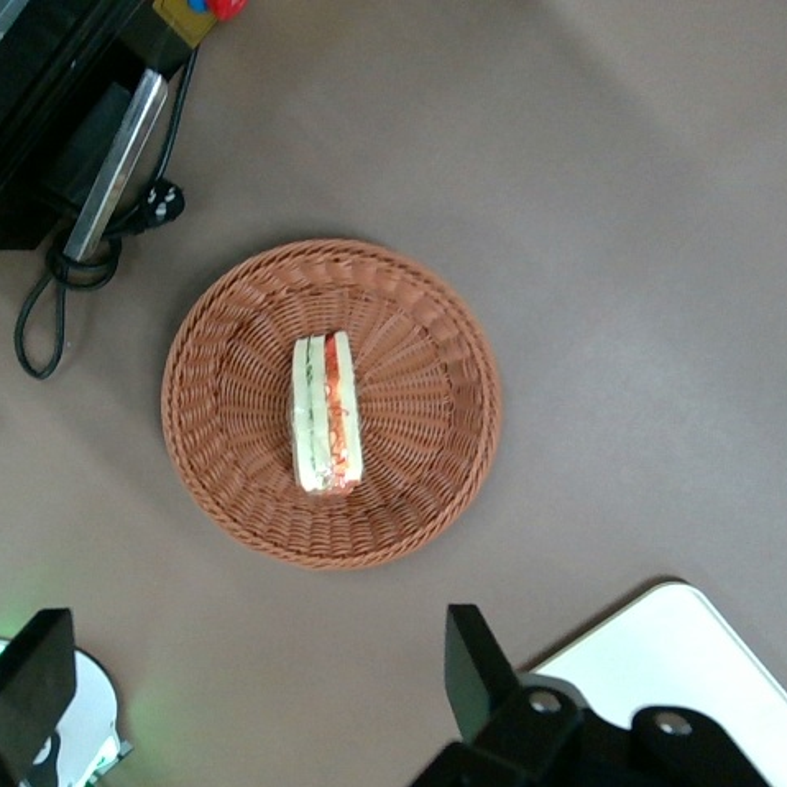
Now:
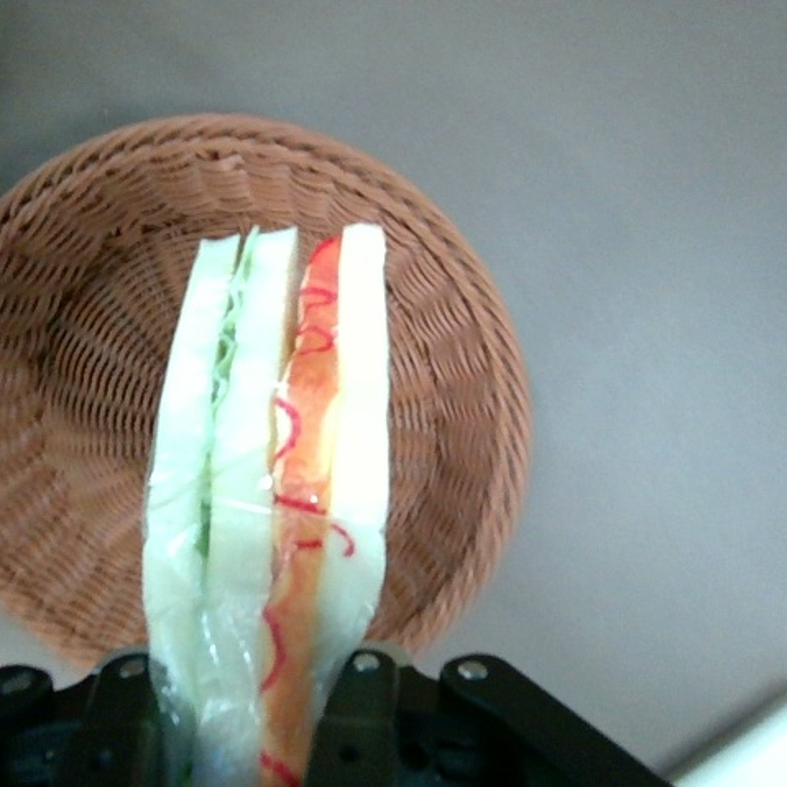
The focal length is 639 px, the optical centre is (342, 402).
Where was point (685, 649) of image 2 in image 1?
[596, 555]
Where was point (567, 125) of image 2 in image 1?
[533, 242]
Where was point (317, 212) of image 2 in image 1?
[389, 288]
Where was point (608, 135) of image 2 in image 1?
[557, 249]
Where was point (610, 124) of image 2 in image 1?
[558, 242]
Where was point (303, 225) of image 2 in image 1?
[379, 294]
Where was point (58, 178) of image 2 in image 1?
[252, 268]
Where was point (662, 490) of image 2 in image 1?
[584, 456]
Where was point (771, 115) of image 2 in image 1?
[650, 242]
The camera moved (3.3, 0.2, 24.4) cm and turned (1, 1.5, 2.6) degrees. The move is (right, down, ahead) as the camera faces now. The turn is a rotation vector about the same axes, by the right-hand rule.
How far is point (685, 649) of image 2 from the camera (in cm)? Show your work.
Same point in image 1: (596, 555)
Lens distortion: small
Without the rotation = (596, 555) rotated by (-1, -1.5, -2.6) degrees = (585, 554)
Parallax in x = 585 − 685 = -100 px
Pixels from centre = 585 − 342 = 243 px
Depth = (focal length × move right − pixels from centre × move ahead) ÷ parallax = (639 × 3.3 − 243 × 24.4) ÷ (-100) = (2108.7 − 5929.2) ÷ (-100) = -3820.5 ÷ (-100) = 38.2 cm
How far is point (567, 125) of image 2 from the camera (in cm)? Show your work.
Same point in image 1: (533, 242)
Lens distortion: small
Without the rotation = (533, 242) rotated by (-1, -1.5, -2.6) degrees = (507, 247)
Parallax in y = 247 − 125 = 122 px
Pixels from centre = 247 − 402 = -155 px
Depth = (focal length × move down − pixels from centre × move ahead) ÷ parallax = (639 × 0.2 − (-155) × 24.4) ÷ 122 = (127.8 − (-3782)) ÷ 122 = 3909.8 ÷ 122 = 32.0 cm
